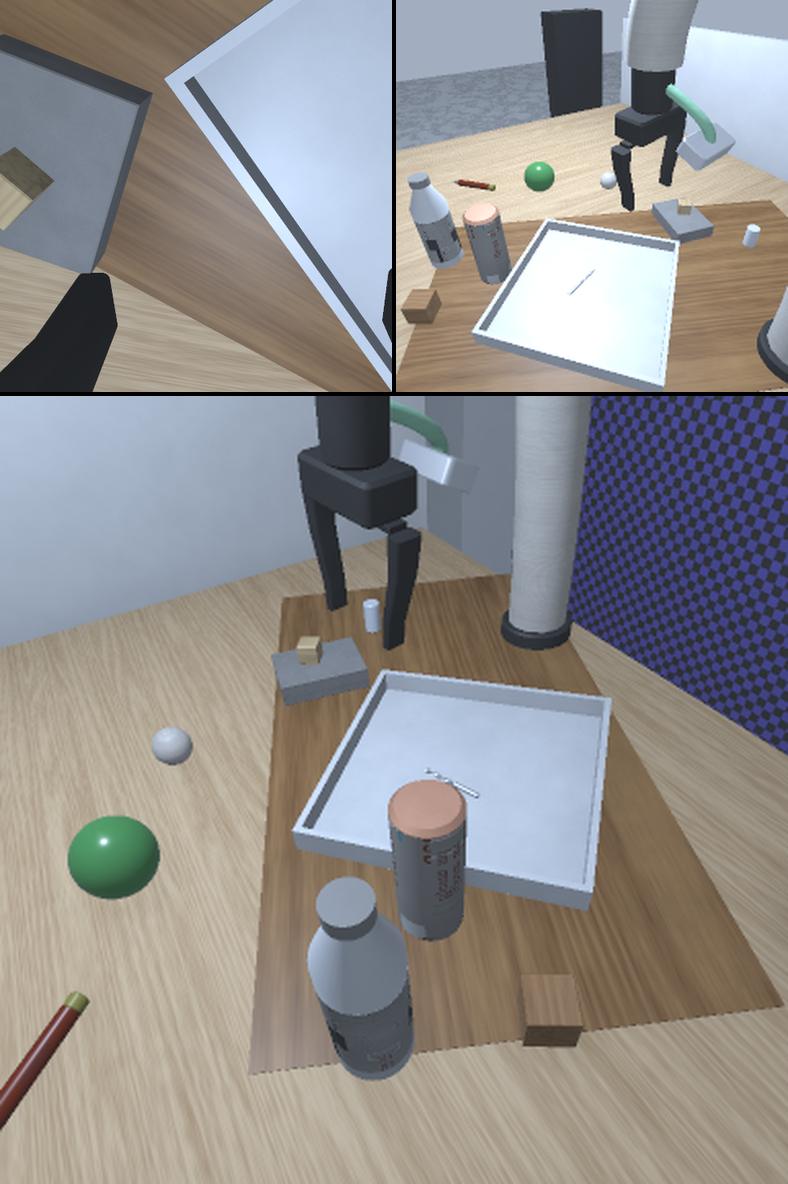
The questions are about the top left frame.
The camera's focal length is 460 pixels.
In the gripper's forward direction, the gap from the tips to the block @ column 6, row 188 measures 7.7cm.
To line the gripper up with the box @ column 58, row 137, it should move 9.0cm to the left and 2.0cm up.
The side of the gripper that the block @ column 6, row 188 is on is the left.
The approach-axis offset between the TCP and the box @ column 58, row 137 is 10.0cm.
